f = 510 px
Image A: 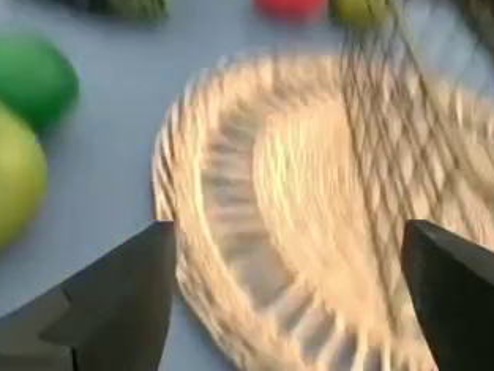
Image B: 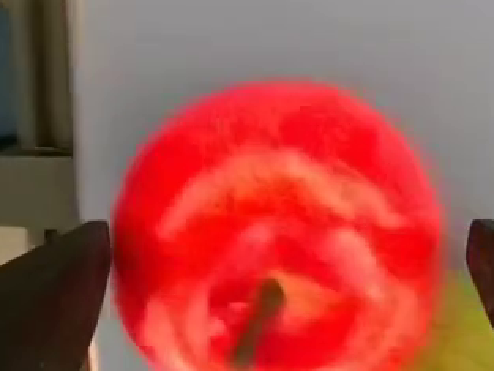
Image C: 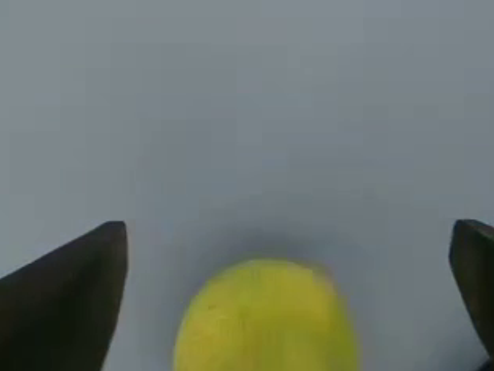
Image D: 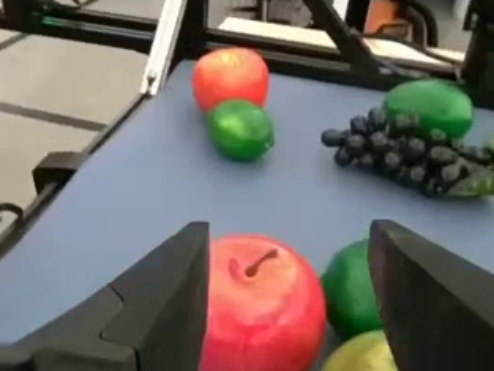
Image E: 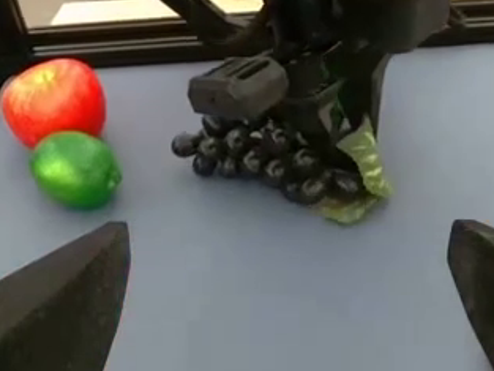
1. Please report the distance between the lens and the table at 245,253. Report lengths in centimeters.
31.3
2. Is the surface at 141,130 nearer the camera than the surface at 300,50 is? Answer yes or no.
No.
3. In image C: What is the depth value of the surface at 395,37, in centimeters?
20.2
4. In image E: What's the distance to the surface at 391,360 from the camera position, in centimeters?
25.8
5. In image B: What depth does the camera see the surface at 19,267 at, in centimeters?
8.1
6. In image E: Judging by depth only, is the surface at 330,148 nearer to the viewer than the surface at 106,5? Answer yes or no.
Yes.
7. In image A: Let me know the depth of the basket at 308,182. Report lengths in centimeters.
34.2
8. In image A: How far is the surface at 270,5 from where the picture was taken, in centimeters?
48.8
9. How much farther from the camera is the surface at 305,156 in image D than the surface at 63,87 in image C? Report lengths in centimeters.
25.6
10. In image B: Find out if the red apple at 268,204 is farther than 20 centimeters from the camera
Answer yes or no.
No.
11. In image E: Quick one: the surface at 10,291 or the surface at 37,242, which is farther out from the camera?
surface at 37,242
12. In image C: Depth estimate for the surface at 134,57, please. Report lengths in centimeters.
20.3
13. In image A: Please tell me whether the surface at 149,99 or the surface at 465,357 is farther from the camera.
surface at 149,99
